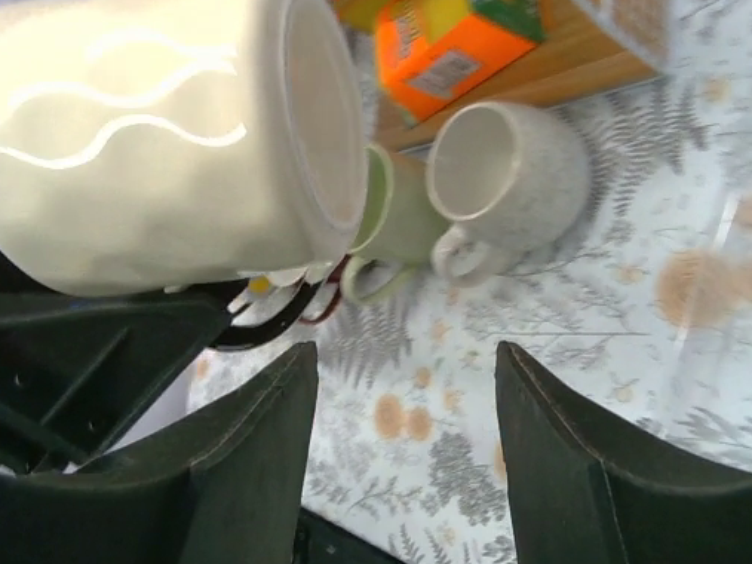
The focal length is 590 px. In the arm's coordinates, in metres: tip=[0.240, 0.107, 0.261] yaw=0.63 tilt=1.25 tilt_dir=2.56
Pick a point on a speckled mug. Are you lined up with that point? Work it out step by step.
Speckled mug: pixel (512, 180)
Spot straight below the gripper: (748, 382)
Error right in the picture ≈ -0.087 m
Error up in the picture ≈ 0.118 m
Picture right, in the arm's axes = (cos(yaw), sin(yaw)) = (cos(0.63), sin(0.63)) = (0.808, 0.589)
Picture up, in the arm's axes = (-sin(yaw), cos(yaw)) = (-0.589, 0.808)
Move = error right × picture right + error up × picture up = -0.087 × (0.808, 0.589) + 0.118 × (-0.589, 0.808) = (-0.140, 0.044) m
Goal = tip + move = (0.240, 0.107) + (-0.140, 0.044) = (0.100, 0.151) m
Length of the move = √((-0.140)² + 0.044²) = 0.147 m
Lined up (within 0.02 m)? 0.147 ≥ 0.02, so no
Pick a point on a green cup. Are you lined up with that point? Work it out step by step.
Green cup: pixel (405, 215)
Spot straight below the gripper: (748, 382)
Error right in the picture ≈ -0.199 m
Error up in the picture ≈ 0.128 m
Picture right, in the arm's axes = (cos(yaw), sin(yaw)) = (cos(0.63), sin(0.63)) = (0.808, 0.589)
Picture up, in the arm's axes = (-sin(yaw), cos(yaw)) = (-0.589, 0.808)
Move = error right × picture right + error up × picture up = -0.199 × (0.808, 0.589) + 0.128 × (-0.589, 0.808) = (-0.236, -0.014) m
Goal = tip + move = (0.240, 0.107) + (-0.236, -0.014) = (0.004, 0.093) m
Length of the move = √((-0.236)² + (-0.014)²) = 0.236 m
Lined up (within 0.02 m)? 0.236 ≥ 0.02, so no
